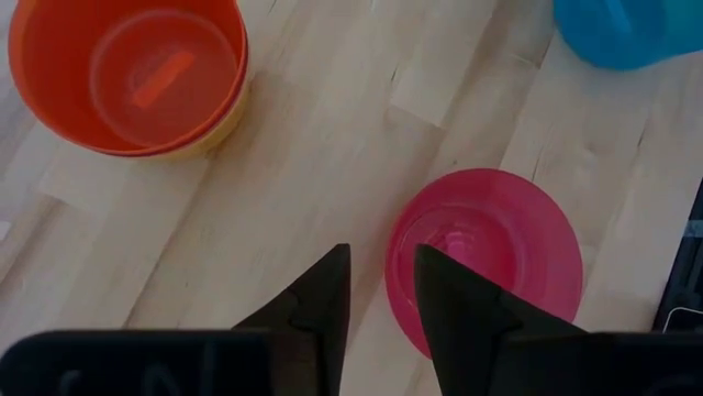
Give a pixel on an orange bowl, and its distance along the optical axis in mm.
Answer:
(126, 70), 226 mm

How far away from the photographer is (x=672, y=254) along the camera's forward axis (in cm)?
26.9

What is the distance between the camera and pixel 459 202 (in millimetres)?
245

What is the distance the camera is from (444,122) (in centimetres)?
26.0

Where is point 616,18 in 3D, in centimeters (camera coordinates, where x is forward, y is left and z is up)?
(24.7, -18.4, 12.9)

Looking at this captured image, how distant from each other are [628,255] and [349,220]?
8.38 inches

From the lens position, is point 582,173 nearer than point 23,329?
No

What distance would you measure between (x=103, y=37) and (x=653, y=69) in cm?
40.0

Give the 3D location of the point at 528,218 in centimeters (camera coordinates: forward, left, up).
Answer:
(23.5, -11.6, -1.1)

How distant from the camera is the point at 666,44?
0.252 metres

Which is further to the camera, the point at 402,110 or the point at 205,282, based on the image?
the point at 402,110

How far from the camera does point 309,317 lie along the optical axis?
0.063 metres

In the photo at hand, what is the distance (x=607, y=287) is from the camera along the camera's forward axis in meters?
0.262

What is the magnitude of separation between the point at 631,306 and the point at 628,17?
0.682ft

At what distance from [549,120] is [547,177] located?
4.4 centimetres

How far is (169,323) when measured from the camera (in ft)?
0.756

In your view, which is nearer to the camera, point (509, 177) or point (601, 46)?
point (509, 177)

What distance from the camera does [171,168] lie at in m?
0.239
